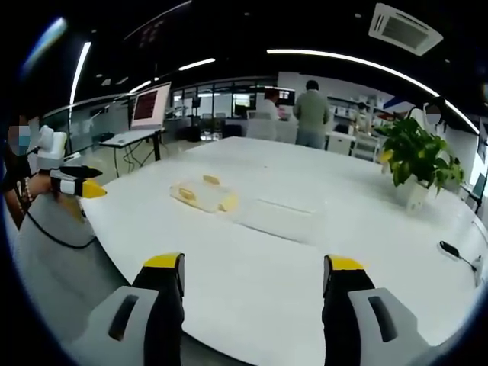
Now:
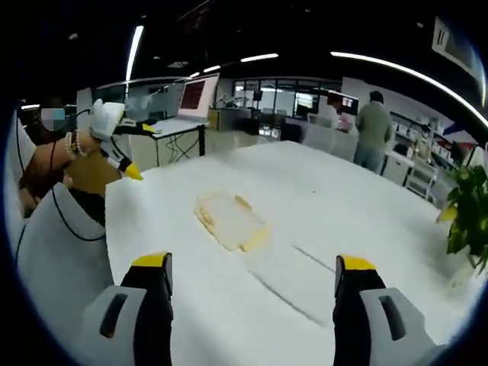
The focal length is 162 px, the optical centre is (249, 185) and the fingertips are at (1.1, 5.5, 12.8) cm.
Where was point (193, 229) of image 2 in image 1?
[175, 207]
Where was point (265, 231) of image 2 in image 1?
[235, 196]
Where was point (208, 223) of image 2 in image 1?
[189, 199]
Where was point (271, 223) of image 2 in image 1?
[238, 190]
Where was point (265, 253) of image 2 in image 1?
[242, 209]
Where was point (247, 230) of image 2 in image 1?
[221, 198]
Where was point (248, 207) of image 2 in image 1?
[216, 183]
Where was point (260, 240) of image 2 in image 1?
[234, 202]
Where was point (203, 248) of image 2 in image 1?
[190, 217]
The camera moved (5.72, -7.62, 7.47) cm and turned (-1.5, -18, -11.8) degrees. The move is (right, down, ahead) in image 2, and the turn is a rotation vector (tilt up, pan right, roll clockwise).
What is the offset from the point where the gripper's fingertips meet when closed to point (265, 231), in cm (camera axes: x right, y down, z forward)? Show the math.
In image 1: (235, 196)
Lens distortion: small
Corrected for the turn = (235, 196) rotated by (1.5, 18, 11.8) degrees = (285, 194)
Disparity in y = 194 − 231 = -37 px
Pixels from centre = 194 − 185 = 9 px
Depth = (focal length × move down − pixels from centre × move ahead) ÷ disparity = (162 × (-7.62) − 9 × 7.47) ÷ (-37) = (-1234.44 − 67.23) ÷ (-37) = -1301.67 ÷ (-37) = 35.2 cm
Right of the camera ≈ 3.5 cm
Down from the camera ≈ 10.3 cm
From the fingertips = (right, down, depth) − fingertips = (3.5, 10.3, 35.2) − (1.1, 5.5, 12.8) = (2.4, 4.8, 22.4) cm
Between the fingers? no
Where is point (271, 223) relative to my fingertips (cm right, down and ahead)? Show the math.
In image 1: (238, 190)
Lens distortion: small
Corrected for the turn = (238, 190) rotated by (1.5, 18, 11.8) degrees = (289, 189)
Disparity in y = 189 − 223 = -34 px
Pixels from centre = 189 − 185 = 4 px
Depth = (focal length × move down − pixels from centre × move ahead) ÷ disparity = (162 × (-7.62) − 4 × 7.47) ÷ (-34) = (-1234.44 − 29.88) ÷ (-34) = -1264.32 ÷ (-34) = 37.2 cm
Right of the camera = (x − centre x) × depth ÷ focal length = (271 − 249) × 37.2 ÷ 162 = 5.1 cm
Down from the camera = (y − centre y) × depth ÷ focal length = (223 − 185) × 37.2 ÷ 162 = 8.7 cm
From the fingertips = (right, down, depth) − fingertips = (5.1, 8.7, 37.2) − (1.1, 5.5, 12.8) = (4.0, 3.2, 24.4) cm
Between the fingers? no
